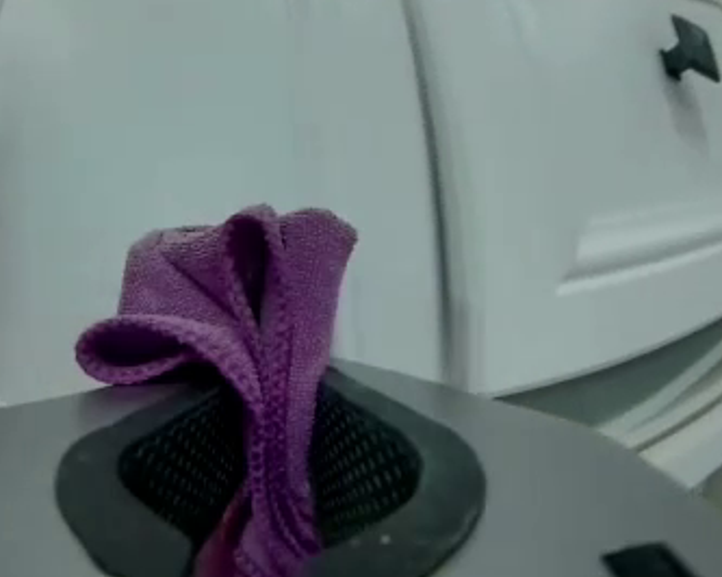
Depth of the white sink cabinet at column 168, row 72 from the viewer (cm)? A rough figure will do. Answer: 10 centimeters
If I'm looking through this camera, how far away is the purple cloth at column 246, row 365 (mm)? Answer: 84 millimeters
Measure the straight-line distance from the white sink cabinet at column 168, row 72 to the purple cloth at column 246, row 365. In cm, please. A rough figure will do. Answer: 12 centimeters
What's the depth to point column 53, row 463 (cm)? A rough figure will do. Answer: 4 centimeters
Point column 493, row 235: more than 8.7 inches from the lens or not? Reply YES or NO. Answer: NO
